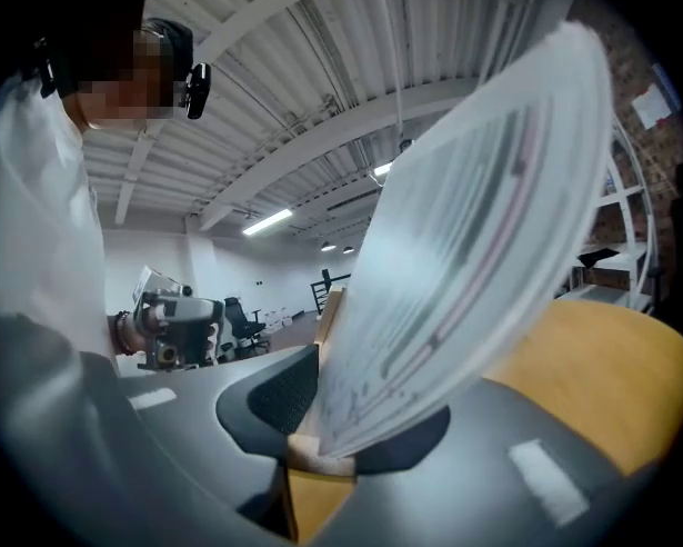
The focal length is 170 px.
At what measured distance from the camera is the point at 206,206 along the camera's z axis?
2.74 meters

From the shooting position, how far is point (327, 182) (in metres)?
3.52

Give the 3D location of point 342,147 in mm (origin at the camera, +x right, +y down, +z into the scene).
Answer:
(29, -2176, 2473)

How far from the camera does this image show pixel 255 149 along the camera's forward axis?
1923 mm

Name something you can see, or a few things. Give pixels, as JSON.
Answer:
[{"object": "card", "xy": [474, 220]}]

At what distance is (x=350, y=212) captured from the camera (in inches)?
189.95

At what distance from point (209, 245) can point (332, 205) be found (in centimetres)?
309.1

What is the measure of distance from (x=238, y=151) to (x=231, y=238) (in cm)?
263.3

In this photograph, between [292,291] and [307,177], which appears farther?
[292,291]

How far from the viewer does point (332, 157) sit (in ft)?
8.79

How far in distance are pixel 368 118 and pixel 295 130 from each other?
0.99 metres

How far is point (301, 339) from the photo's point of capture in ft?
11.47

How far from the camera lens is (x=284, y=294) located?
545.3 centimetres

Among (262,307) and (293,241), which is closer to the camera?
(262,307)

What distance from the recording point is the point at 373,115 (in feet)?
5.20

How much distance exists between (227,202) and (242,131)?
138.8 cm

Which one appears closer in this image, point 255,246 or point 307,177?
point 307,177

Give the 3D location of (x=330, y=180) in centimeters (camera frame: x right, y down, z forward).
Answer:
(-24.5, -209.1, 347.1)
